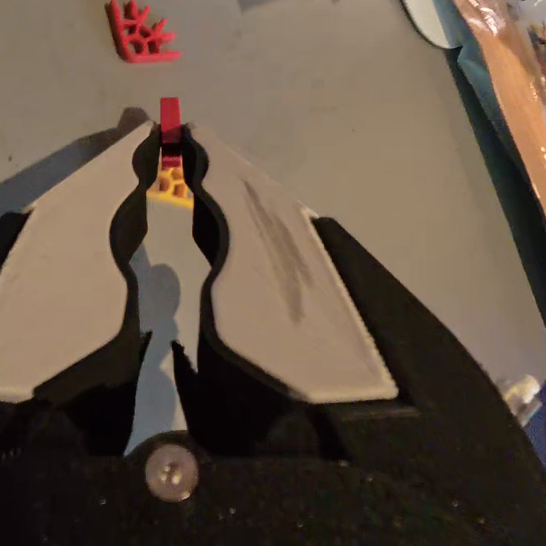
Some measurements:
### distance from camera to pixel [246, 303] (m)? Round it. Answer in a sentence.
The camera depth at pixel [246, 303] is 0.08 m.

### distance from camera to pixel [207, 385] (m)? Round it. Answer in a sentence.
The camera depth at pixel [207, 385] is 0.17 m.

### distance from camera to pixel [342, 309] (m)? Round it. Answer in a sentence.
The camera depth at pixel [342, 309] is 0.08 m.

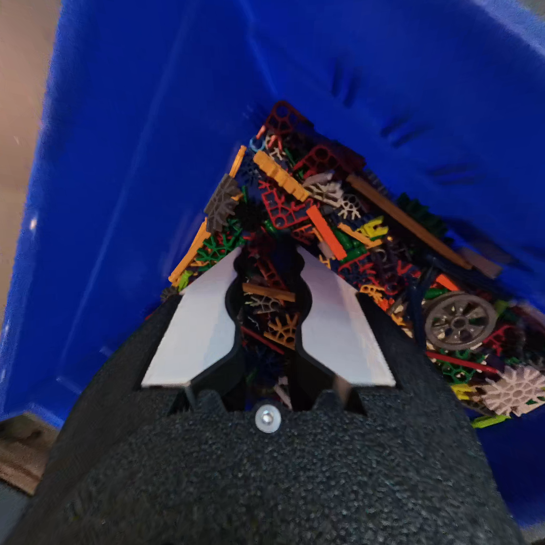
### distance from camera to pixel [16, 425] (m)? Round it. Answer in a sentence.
The camera depth at pixel [16, 425] is 1.81 m.

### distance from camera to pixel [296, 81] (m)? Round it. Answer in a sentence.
The camera depth at pixel [296, 81] is 0.09 m.

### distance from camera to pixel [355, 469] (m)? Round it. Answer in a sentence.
The camera depth at pixel [355, 469] is 0.04 m.

